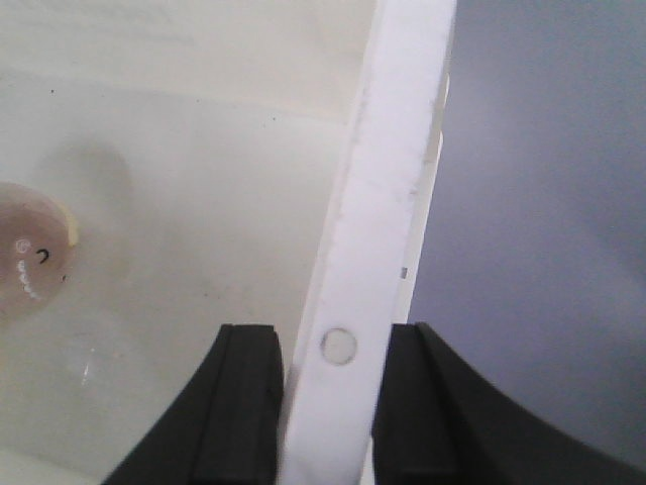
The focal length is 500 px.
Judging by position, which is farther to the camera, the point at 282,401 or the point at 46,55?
the point at 46,55

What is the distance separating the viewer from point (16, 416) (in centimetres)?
31.6

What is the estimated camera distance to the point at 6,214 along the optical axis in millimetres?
284

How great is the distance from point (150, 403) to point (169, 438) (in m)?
0.255

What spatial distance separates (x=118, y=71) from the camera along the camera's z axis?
0.333m

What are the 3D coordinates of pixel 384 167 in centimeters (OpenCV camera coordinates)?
(1.1, -1.1, 9.3)

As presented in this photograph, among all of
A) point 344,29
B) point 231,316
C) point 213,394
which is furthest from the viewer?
point 231,316

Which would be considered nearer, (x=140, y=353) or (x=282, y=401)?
(x=282, y=401)

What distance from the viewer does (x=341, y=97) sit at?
0.951 ft

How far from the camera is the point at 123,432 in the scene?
0.303m

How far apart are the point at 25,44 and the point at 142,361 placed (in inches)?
8.68

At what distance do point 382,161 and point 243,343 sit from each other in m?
0.045

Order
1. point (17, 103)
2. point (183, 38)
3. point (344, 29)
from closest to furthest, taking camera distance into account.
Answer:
point (344, 29) < point (183, 38) < point (17, 103)

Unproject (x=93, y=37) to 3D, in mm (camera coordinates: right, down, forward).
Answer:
(-136, -112, 295)

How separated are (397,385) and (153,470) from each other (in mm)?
42

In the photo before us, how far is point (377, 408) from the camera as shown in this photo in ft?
0.294

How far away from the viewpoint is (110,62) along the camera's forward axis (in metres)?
0.323

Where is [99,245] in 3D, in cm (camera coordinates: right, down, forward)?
(-14.8, 1.2, 33.1)

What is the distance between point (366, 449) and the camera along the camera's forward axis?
0.084m

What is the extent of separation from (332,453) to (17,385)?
1.030 feet

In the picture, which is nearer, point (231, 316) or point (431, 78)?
point (431, 78)

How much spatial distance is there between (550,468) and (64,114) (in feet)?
1.245

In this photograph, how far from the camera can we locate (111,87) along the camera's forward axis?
356 mm
